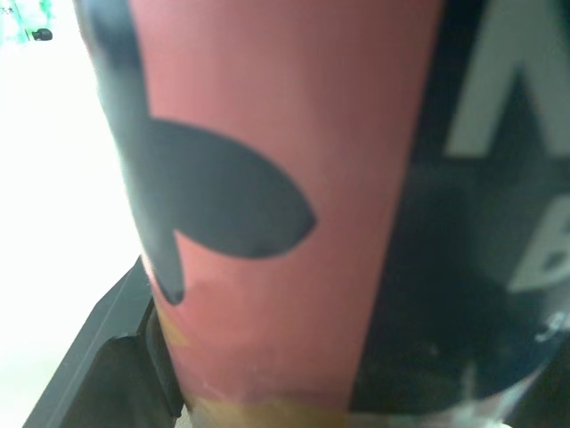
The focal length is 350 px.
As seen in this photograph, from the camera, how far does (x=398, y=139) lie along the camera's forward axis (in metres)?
0.040

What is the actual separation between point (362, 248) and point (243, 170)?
0.060 ft

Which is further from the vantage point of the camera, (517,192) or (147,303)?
(147,303)

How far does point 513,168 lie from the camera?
0.040 metres

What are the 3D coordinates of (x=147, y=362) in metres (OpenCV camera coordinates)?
(-0.025, 0.026, 0.061)

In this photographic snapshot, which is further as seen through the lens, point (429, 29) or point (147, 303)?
point (147, 303)

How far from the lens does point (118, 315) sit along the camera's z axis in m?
0.060

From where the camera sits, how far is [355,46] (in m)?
0.036

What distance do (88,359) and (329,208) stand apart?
4.5cm

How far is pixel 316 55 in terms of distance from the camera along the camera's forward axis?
0.037 metres

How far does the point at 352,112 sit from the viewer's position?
0.128ft

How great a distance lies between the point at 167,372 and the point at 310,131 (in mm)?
52

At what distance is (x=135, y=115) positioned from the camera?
46mm

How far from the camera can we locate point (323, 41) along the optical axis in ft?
0.117

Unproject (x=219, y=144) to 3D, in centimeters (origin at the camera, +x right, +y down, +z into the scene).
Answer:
(-0.8, -0.8, 4.4)

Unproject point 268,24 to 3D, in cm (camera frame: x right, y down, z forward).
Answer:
(-0.2, -1.9, 3.6)

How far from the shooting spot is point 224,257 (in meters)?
0.052

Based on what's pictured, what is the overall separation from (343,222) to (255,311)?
0.071ft
